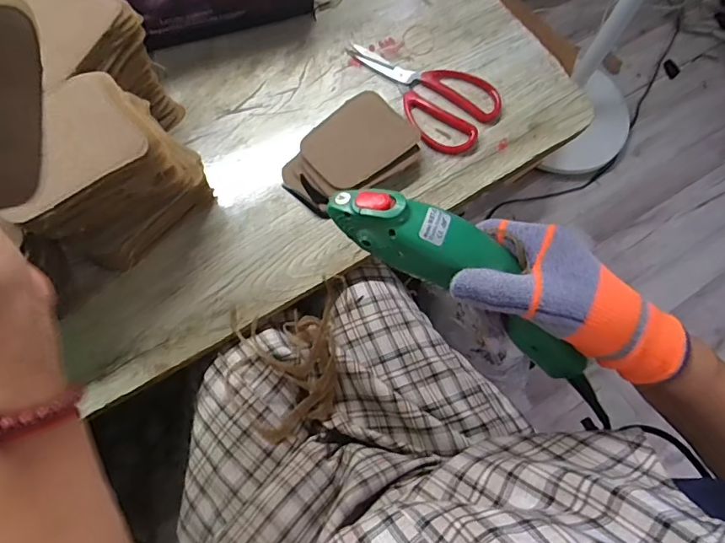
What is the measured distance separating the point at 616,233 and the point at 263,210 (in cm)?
91.0

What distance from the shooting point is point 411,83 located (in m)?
0.57

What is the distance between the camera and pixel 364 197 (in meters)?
0.30

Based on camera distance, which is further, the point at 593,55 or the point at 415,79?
the point at 593,55

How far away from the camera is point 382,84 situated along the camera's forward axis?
57.1 cm

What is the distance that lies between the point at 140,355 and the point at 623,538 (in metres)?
0.39

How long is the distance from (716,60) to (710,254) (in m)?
0.62

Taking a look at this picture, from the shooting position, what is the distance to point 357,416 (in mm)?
484

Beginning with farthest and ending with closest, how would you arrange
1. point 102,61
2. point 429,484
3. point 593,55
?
1. point 593,55
2. point 102,61
3. point 429,484

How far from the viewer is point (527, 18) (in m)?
1.12

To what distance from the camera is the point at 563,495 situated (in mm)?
281

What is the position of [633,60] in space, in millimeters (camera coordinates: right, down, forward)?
(735, -573, 1328)

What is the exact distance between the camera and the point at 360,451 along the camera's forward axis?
1.469ft

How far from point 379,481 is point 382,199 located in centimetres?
24.8

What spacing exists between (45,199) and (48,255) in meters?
0.07

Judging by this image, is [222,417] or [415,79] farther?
[415,79]

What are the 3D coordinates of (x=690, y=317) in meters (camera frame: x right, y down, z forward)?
(0.795, 0.112, 1.189)

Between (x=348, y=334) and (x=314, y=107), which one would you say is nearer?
(x=348, y=334)

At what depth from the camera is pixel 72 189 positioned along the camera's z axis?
350mm

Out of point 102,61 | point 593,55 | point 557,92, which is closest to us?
point 102,61

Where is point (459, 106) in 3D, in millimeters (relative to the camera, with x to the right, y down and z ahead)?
(111, -190, 564)

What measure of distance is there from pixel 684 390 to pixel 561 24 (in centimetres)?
133.8

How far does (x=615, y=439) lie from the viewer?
323mm
